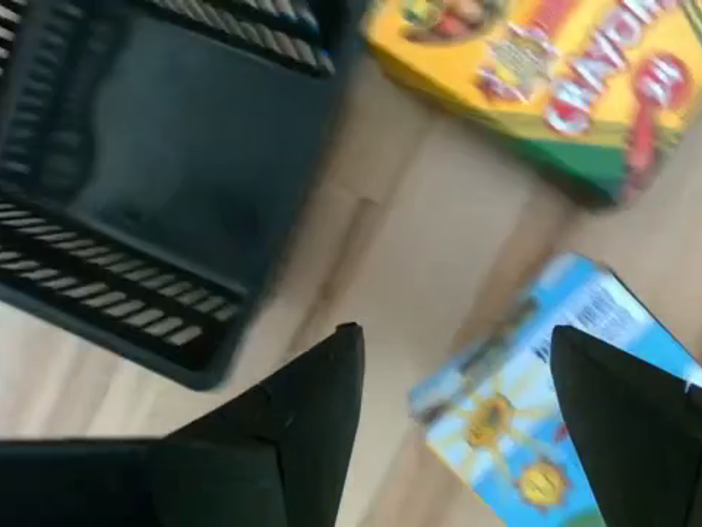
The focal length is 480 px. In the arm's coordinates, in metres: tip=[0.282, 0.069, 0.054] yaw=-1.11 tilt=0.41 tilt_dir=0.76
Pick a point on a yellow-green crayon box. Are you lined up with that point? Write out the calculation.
Yellow-green crayon box: pixel (575, 73)
Where the gripper would land: (468, 328)
Gap right in the picture ~ 0.032 m
Gap up in the picture ~ 0.077 m
Picture right, in the arm's axes = (cos(yaw), sin(yaw)) = (cos(-1.11), sin(-1.11)) = (0.445, -0.896)
Picture up, in the arm's axes = (-sin(yaw), cos(yaw)) = (0.896, 0.445)
Move = gap right * picture right + gap up * picture up = 0.032 * (0.445, -0.896) + 0.077 * (0.896, 0.445) = (0.083, 0.006) m
New position = tip + move = (0.282, 0.069) + (0.083, 0.006) = (0.365, 0.075) m
Length of the move = sqrt(0.083**2 + 0.006**2) = 0.083 m
Lined up (within 0.02 m)? 0.083 >= 0.02, so no
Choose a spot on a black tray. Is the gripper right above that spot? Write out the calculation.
Black tray: pixel (120, 161)
Where the gripper would land: (468, 328)
Gap right in the picture ~ -0.130 m
Gap up in the picture ~ 0.062 m
Picture right, in the arm's axes = (cos(yaw), sin(yaw)) = (cos(-1.11), sin(-1.11)) = (0.445, -0.896)
Picture up, in the arm's axes = (-sin(yaw), cos(yaw)) = (0.896, 0.445)
Move = gap right * picture right + gap up * picture up = -0.130 * (0.445, -0.896) + 0.062 * (0.896, 0.445) = (-0.002, 0.144) m
New position = tip + move = (0.282, 0.069) + (-0.002, 0.144) = (0.280, 0.213) m
Length of the move = sqrt((-0.002)**2 + 0.144**2) = 0.144 m
Lined up (within 0.02 m)? 0.144 >= 0.02, so no
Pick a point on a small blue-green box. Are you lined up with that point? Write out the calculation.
Small blue-green box: pixel (533, 417)
Where the gripper would land: (468, 328)
Gap right in the picture ~ 0.019 m
Gap up in the picture ~ -0.022 m
Picture right, in the arm's axes = (cos(yaw), sin(yaw)) = (cos(-1.11), sin(-1.11)) = (0.445, -0.896)
Picture up, in the arm's axes = (-sin(yaw), cos(yaw)) = (0.896, 0.445)
Move = gap right * picture right + gap up * picture up = 0.019 * (0.445, -0.896) + (-0.022) * (0.896, 0.445) = (-0.011, -0.027) m
New position = tip + move = (0.282, 0.069) + (-0.011, -0.027) = (0.271, 0.042) m
Length of the move = sqrt((-0.011)**2 + (-0.027)**2) = 0.029 m
Lined up (within 0.02 m)? 0.029 >= 0.02, so no
